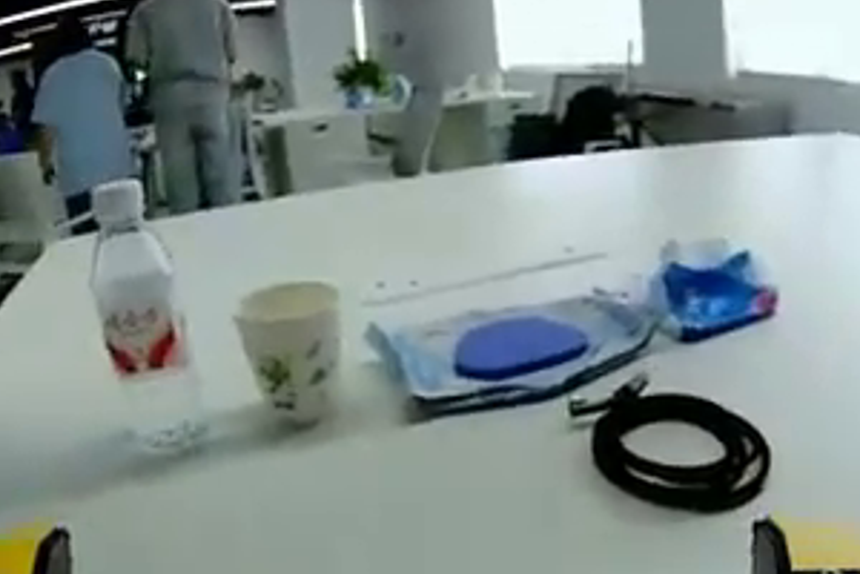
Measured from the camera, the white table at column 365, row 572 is 10.6 inches away.
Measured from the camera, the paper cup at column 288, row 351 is 14.8 inches away.
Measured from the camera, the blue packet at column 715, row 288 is 19.9 inches away.
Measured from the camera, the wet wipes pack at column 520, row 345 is 18.1 inches away.
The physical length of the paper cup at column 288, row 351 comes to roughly 3.7 inches.
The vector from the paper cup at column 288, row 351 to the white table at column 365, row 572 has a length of 6.0 inches.
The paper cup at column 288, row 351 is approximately 2.4 inches in width.
